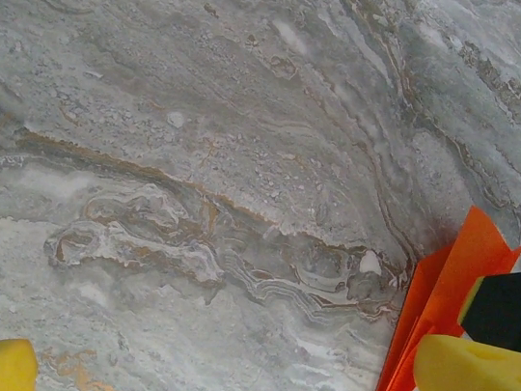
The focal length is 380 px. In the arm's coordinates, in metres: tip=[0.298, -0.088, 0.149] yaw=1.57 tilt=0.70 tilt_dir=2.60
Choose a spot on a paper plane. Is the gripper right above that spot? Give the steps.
Paper plane: at (446, 276)
Spot straight below the gripper: (129, 308)
Offset right in the picture: about 0.247 m
Offset up in the picture: about 0.016 m
Picture right, in the arm's axes = (cos(yaw), sin(yaw)) = (cos(1.57), sin(1.57)) = (0.001, 1.000)
Picture up, in the arm's axes = (-sin(yaw), cos(yaw)) = (-1.000, 0.001)
Move = offset right * picture right + offset up * picture up = 0.247 * (0.001, 1.000) + 0.016 * (-1.000, 0.001) = (-0.016, 0.247) m
Goal = tip + move = (0.298, -0.088) + (-0.016, 0.247) = (0.282, 0.159) m
Distance to move = sqrt((-0.016)^2 + 0.247^2) = 0.248 m
Lined up (within 0.02 m)? 0.248 >= 0.02, so no
